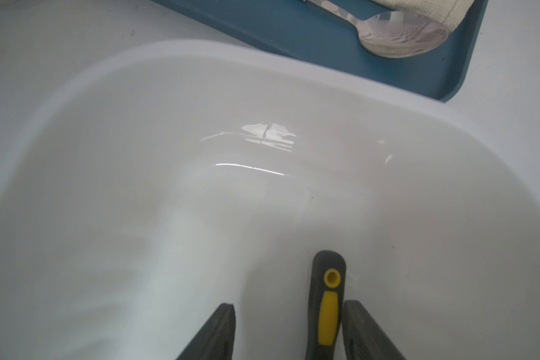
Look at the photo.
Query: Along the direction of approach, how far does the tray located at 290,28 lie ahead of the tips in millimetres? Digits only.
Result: 110
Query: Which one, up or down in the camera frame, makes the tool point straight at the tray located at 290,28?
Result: up
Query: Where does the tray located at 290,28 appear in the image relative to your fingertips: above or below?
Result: above
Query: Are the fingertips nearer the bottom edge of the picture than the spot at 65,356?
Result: no
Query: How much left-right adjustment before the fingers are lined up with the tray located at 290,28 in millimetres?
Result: 8 right
